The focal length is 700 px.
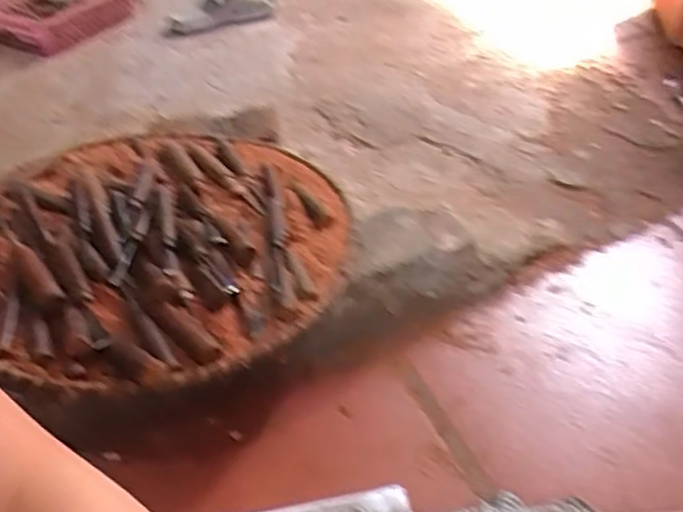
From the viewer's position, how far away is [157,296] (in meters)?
0.767

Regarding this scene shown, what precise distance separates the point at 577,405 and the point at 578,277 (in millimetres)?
237

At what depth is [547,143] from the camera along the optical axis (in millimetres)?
1274

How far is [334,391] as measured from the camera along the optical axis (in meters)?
0.816

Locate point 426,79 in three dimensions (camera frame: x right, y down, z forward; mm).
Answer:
(163, -338, 1361)

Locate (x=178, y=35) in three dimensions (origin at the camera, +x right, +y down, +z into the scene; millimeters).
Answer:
(-333, -450, 1427)

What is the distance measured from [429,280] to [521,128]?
0.499 metres

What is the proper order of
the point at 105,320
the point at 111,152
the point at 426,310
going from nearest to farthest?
the point at 105,320 → the point at 426,310 → the point at 111,152

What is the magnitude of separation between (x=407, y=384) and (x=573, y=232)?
39.5cm

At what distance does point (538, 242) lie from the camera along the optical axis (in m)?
1.021

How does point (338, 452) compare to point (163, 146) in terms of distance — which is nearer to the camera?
point (338, 452)

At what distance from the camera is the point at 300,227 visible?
872 mm

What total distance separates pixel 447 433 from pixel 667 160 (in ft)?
2.479

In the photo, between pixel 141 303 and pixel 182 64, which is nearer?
pixel 141 303

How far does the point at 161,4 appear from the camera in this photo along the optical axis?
60.44 inches

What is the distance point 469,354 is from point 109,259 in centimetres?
45.4

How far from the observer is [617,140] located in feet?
4.283

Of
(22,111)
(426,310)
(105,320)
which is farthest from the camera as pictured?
(22,111)

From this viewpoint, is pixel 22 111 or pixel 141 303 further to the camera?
pixel 22 111

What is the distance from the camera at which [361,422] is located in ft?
2.622

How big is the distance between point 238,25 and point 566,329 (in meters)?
0.942

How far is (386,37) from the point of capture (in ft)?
4.813

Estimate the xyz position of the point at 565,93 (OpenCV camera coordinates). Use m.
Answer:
(0.434, -0.314, 1.389)
